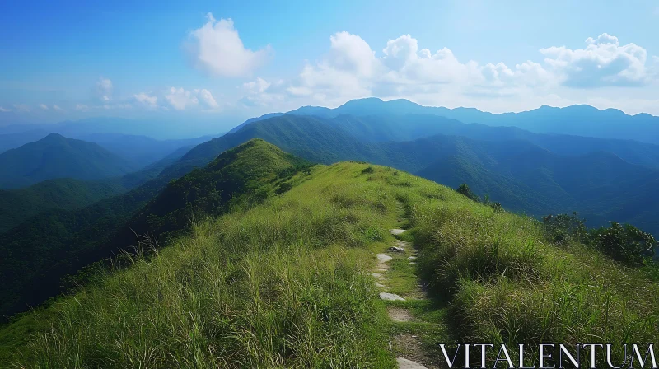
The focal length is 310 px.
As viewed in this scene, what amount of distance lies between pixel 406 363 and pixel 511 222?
719cm

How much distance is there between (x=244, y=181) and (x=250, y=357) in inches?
2368

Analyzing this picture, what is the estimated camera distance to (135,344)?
168 inches

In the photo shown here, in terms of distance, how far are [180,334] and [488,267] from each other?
557 cm

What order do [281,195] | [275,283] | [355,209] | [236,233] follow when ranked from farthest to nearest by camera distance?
[281,195] → [355,209] → [236,233] → [275,283]

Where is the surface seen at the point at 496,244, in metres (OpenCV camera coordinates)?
(3.44, 1.23, 6.39)

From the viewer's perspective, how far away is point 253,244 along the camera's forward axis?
8805 millimetres

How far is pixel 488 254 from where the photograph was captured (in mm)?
6379

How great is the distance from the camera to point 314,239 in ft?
31.3

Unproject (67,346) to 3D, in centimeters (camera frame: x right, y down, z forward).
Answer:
(-374, 231, 442)

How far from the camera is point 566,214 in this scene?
13336 millimetres

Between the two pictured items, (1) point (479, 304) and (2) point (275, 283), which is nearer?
(1) point (479, 304)

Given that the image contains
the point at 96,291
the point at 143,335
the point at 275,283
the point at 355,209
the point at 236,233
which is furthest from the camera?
the point at 355,209

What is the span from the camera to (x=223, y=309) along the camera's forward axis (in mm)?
4750

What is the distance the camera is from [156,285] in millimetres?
6113

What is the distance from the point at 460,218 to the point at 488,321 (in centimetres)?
566

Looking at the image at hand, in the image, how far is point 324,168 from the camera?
42.9m

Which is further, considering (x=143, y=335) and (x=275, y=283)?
(x=275, y=283)

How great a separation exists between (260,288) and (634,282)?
262 inches

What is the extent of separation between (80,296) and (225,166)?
72033 mm

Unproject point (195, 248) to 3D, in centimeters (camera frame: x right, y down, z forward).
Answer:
(-383, 183, 888)

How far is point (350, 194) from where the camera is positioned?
15.7 metres

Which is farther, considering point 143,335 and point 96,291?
point 96,291
